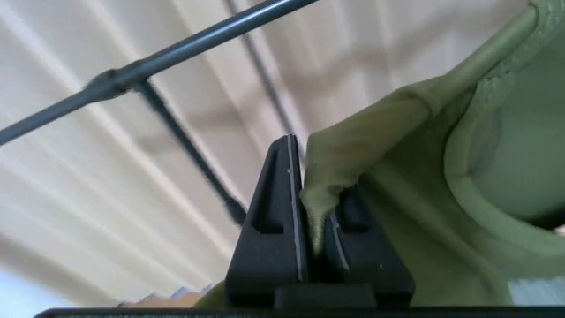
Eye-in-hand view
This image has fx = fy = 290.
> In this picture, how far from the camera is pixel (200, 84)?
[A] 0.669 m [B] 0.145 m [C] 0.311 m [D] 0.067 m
[A]
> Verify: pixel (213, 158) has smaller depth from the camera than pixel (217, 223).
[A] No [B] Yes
[B]
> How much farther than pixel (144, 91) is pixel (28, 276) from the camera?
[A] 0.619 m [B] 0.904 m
[B]
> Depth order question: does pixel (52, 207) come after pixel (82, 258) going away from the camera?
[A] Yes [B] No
[B]
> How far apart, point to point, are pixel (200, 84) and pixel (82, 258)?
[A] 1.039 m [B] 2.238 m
[A]
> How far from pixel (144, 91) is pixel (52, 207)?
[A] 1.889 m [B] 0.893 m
[B]
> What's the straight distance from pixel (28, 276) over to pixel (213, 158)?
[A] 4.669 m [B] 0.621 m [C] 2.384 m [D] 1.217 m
[D]
